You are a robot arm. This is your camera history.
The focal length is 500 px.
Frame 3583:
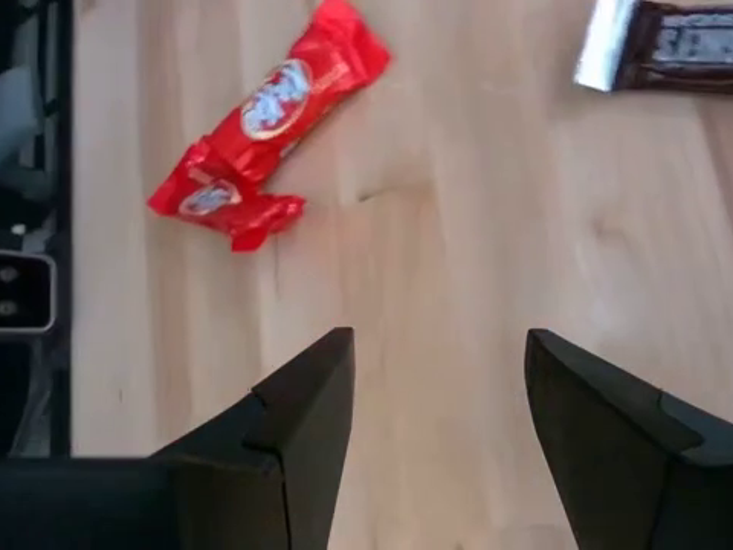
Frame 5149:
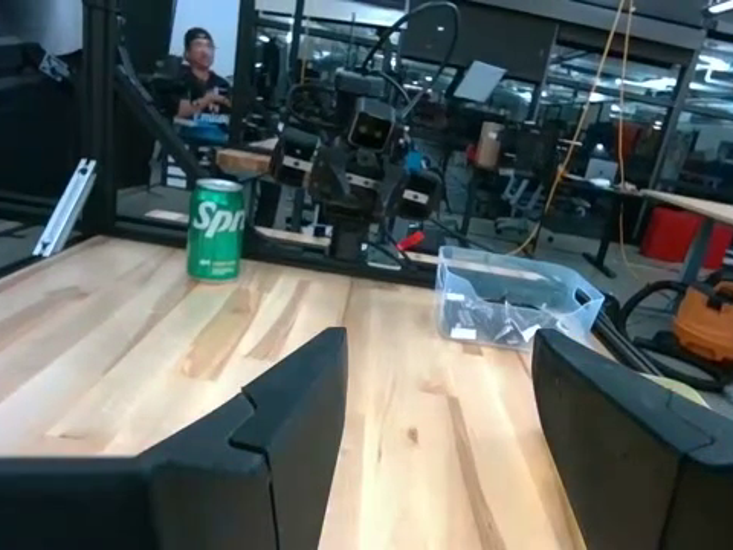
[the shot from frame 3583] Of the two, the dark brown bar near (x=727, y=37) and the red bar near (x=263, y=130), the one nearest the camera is the dark brown bar.
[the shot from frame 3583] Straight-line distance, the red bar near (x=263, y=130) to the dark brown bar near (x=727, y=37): 16.2 cm.
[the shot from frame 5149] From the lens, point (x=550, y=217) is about 435.0 cm away.
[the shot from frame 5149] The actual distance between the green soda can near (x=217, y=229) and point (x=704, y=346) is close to 305.2 cm.
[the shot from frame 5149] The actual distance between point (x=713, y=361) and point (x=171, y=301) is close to 317.8 cm.
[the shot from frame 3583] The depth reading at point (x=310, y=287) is 20.9 cm.
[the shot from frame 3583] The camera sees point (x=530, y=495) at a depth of 15.3 cm.
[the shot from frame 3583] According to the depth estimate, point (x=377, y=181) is 19.8 cm from the camera.
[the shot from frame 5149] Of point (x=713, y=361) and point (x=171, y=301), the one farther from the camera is point (x=713, y=361).
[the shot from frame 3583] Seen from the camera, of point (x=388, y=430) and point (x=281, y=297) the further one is point (x=281, y=297).
